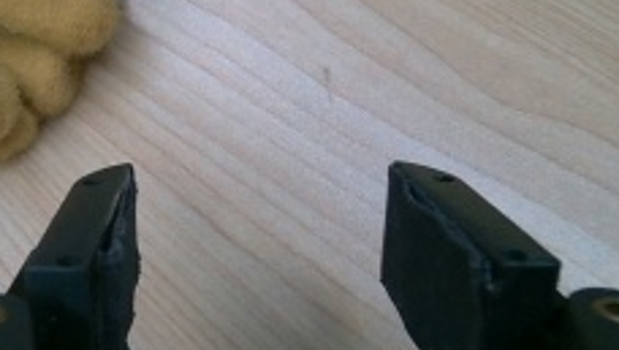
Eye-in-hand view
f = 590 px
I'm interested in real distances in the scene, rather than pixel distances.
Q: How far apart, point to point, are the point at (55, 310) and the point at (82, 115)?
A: 8.8 cm
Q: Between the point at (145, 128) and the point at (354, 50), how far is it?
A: 5.7 cm
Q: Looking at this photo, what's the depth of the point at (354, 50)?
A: 15.4 cm
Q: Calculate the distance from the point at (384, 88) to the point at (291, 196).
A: 3.7 cm
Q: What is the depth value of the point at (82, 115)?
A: 14.1 cm
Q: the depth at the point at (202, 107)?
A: 14.5 cm
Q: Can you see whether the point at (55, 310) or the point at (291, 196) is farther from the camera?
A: the point at (291, 196)
